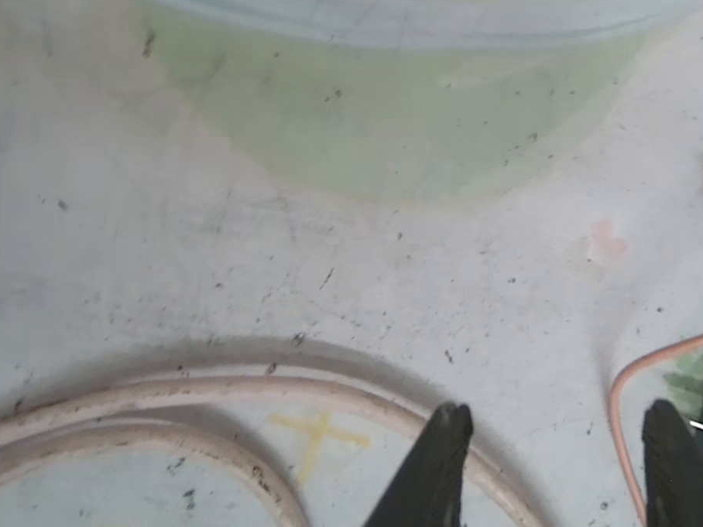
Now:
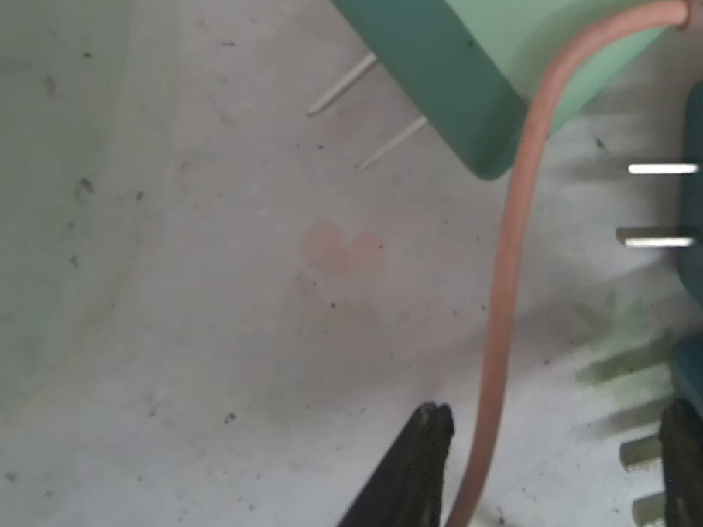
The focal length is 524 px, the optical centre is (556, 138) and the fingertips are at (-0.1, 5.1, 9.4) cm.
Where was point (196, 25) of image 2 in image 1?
[615, 112]
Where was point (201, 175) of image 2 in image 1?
[578, 166]
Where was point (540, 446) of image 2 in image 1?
[633, 401]
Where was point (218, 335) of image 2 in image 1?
[536, 237]
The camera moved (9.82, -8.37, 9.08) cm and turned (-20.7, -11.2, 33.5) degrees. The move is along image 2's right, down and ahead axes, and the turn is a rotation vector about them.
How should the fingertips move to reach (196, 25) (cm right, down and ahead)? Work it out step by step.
In image 1: (615, 112)
Lens distortion: small
Corrected for the turn = (615, 112) rotated by (20.7, 11.2, -33.5) degrees = (641, -150)
Shift in x = 641 − 196 = 445 px
Pixels from centre = 641 − 556 = 85 px
Depth = (focal length × move right − pixels from centre × move ahead) ÷ shift = (524 × 9.82 − 85 × 9.08) ÷ 445 = (5145.68 − 771.8) ÷ 445 = 4373.88 ÷ 445 = 9.8 cm
Right of the camera = (x − centre x) × depth ÷ focal length = (196 − 556) × 9.8 ÷ 524 = -6.7 cm
Down from the camera = (y − centre y) × depth ÷ focal length = (25 − 138) × 9.8 ÷ 524 = -2.1 cm
From the fingertips = (right, down, depth) − fingertips = (-6.7, -2.1, 9.8) − (-0.1, 5.1, 9.4) = (-6.6, -7.2, 0.4) cm
Between the fingers? no
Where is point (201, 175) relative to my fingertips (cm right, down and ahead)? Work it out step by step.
In image 1: (578, 166)
Lens distortion: small
Corrected for the turn = (578, 166) rotated by (20.7, 11.2, -33.5) degrees = (637, -70)
Shift in x = 637 − 201 = 436 px
Pixels from centre = 637 − 556 = 81 px
Depth = (focal length × move right − pixels from centre × move ahead) ÷ shift = (524 × 9.82 − 81 × 9.08) ÷ 436 = (5145.68 − 735.48) ÷ 436 = 4410.2 ÷ 436 = 10.1 cm
Right of the camera = (x − centre x) × depth ÷ focal length = (201 − 556) × 10.1 ÷ 524 = -6.8 cm
Down from the camera = (y − centre y) × depth ÷ focal length = (175 − 138) × 10.1 ÷ 524 = 0.7 cm
From the fingertips = (right, down, depth) − fingertips = (-6.8, 0.7, 10.1) − (-0.1, 5.1, 9.4) = (-6.7, -4.4, 0.7) cm
Between the fingers? no
